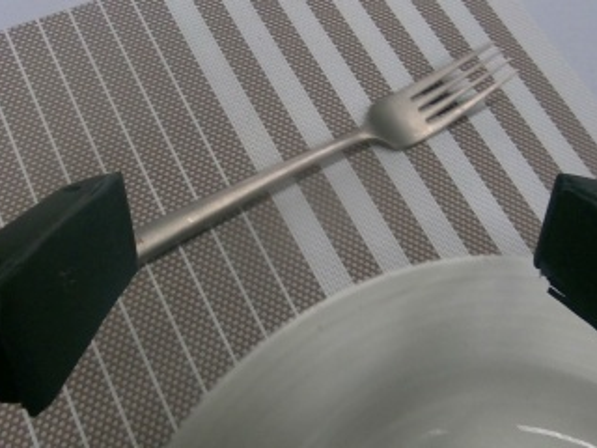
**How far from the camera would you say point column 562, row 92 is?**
about 17.7 cm

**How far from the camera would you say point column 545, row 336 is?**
about 11.6 cm

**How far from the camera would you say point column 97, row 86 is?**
about 16.2 cm

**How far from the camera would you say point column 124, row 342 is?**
about 13.5 cm

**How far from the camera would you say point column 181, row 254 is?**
about 14.4 cm

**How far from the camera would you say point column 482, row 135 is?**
about 16.7 cm

